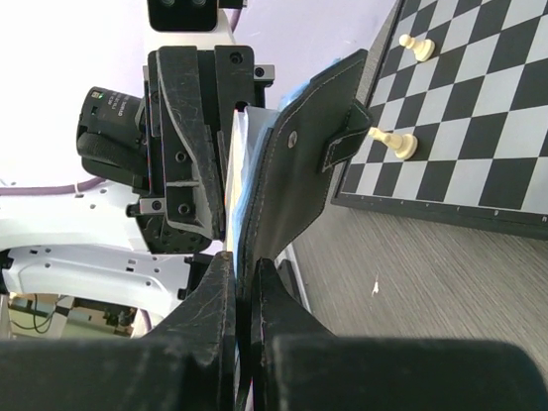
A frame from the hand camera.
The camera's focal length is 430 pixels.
Which is nearer in depth, the spot at pixel (196, 105) or the spot at pixel (438, 76)? Answer in a sentence.

That would be the spot at pixel (196, 105).

Which is nearer in depth, the spot at pixel (353, 221) or the spot at pixel (13, 210)? Answer in a sentence.

That would be the spot at pixel (13, 210).

Which is nearer in depth, the spot at pixel (357, 233) or the spot at pixel (124, 241)? Answer in a sentence.

That would be the spot at pixel (124, 241).

the spot at pixel (377, 315) further than 600 millimetres from cam
Write 1 for yes and 0 for no.

0

What's the distance between the spot at pixel (357, 233) and the spot at pixel (124, 241), in mm? Tell me briefly.

Roughly 248 millimetres in a straight line.

How far does the spot at pixel (438, 76) sit from the spot at pixel (13, 210), in mm? Tell me briefly.

Around 409 millimetres.

